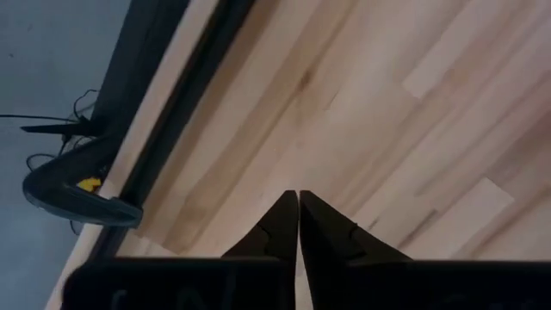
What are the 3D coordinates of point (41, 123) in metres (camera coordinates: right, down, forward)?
(-0.968, -0.141, 1.132)

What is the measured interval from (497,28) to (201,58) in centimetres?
22.6

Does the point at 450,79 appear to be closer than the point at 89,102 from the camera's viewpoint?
Yes

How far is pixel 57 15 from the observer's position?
3.303 feet

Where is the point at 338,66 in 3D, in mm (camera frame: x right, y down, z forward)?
(50, -74, 226)

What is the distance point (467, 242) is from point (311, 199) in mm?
261

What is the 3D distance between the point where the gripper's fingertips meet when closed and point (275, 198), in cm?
16.2

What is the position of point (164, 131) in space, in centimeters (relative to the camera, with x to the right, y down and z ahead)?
(-9.7, -2.3, 23.9)

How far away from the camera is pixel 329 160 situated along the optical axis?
25.3cm

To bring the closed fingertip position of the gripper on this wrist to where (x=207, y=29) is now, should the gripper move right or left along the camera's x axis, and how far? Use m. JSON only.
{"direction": "left", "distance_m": 0.062}

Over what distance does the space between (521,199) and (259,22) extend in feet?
0.926

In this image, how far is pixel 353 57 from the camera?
8.77 inches

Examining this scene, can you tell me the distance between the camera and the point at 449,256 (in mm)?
282

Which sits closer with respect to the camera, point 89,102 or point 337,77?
point 337,77

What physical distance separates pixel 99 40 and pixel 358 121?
1.141 metres

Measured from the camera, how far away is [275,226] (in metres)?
0.073

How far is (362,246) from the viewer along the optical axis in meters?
0.063

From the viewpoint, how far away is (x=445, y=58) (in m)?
0.219

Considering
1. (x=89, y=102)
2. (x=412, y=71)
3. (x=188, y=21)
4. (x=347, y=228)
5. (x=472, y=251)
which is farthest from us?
(x=89, y=102)

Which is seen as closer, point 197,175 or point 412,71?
point 412,71

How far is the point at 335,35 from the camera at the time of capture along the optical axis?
218mm

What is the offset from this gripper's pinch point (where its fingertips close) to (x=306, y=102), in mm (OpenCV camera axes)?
(14, -66, 127)

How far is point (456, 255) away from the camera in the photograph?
0.921 ft

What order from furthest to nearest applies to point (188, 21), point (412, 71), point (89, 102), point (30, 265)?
point (30, 265)
point (89, 102)
point (412, 71)
point (188, 21)

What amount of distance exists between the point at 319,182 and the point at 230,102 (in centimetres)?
10.9

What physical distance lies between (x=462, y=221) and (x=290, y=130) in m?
0.190

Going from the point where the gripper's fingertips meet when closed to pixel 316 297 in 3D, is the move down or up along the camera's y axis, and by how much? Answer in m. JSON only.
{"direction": "down", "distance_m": 0.021}
